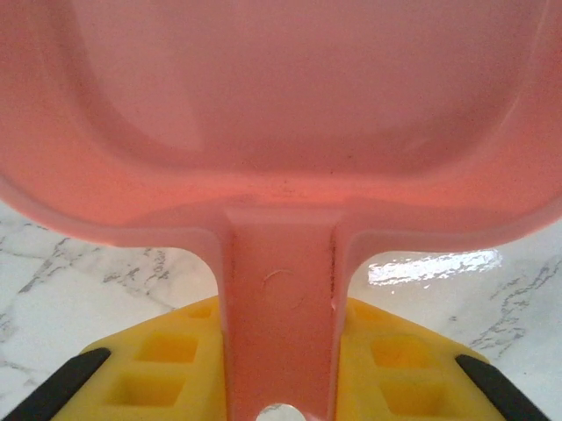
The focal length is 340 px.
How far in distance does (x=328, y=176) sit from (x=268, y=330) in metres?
0.043

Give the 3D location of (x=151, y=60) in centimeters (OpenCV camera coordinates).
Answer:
(-3.3, -3.8, 8.8)

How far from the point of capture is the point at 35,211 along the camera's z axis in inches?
2.73

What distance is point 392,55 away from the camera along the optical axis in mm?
86

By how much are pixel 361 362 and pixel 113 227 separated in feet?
0.181

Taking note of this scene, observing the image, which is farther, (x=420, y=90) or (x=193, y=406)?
(x=420, y=90)

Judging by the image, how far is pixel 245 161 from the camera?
9.4 cm

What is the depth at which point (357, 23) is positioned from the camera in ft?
0.276

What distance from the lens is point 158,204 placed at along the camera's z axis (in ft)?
0.269

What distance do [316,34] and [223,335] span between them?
0.244ft

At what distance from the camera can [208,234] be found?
65 mm

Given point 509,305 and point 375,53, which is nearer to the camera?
point 375,53

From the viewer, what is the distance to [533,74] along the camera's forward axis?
0.276 feet

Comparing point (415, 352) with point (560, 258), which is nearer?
point (415, 352)

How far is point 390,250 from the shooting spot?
0.213ft

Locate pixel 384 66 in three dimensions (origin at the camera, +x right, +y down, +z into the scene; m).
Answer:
(0.026, -0.036, 0.087)

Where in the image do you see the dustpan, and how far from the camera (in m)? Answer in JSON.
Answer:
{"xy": [281, 114], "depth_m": 0.091}

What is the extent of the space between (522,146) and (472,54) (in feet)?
0.085
